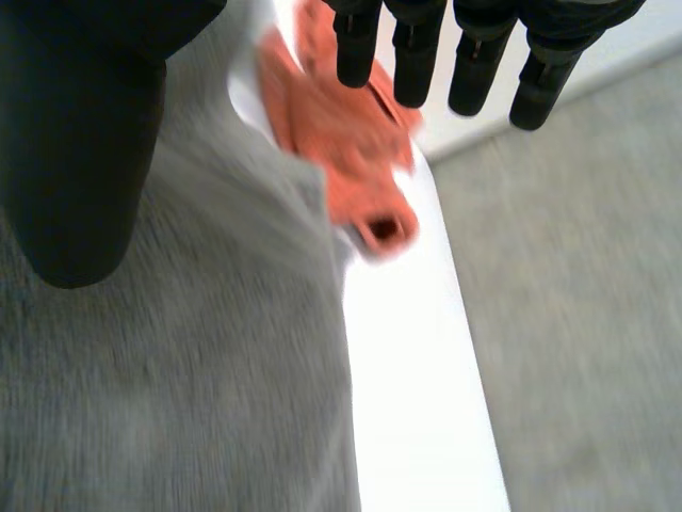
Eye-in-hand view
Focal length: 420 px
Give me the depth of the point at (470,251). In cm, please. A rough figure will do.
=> 76 cm
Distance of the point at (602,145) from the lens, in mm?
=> 708 mm
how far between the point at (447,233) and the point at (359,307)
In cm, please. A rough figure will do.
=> 49 cm
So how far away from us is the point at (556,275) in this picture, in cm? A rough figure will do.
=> 65 cm
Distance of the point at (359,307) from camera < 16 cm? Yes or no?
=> no
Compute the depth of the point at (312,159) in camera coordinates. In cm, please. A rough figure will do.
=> 37 cm
